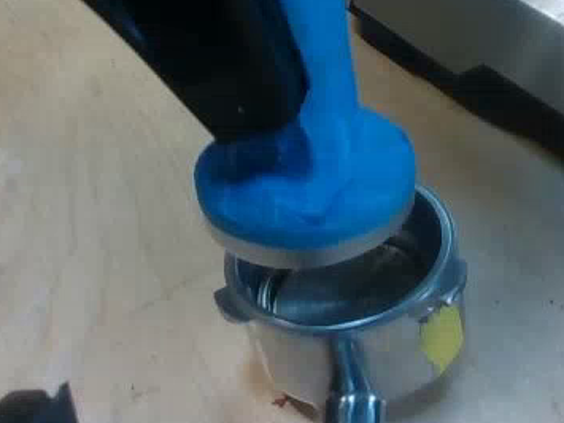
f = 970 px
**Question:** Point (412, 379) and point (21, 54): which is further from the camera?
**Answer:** Point (21, 54).

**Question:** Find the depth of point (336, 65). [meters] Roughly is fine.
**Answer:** Approximately 0.20 m.

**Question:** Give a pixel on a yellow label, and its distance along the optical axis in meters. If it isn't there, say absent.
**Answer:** (440, 334), 0.23 m

